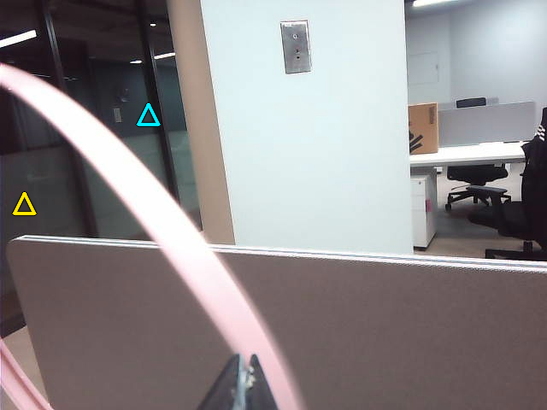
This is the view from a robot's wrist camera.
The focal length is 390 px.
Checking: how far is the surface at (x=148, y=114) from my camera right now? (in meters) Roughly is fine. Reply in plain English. The surface at (x=148, y=114) sits about 3.8 m away.
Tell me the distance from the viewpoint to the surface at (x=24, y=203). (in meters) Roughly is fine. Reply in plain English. I'd say 2.7 m.
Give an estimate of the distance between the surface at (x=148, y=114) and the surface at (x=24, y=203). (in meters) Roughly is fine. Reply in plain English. They're about 1.5 m apart.
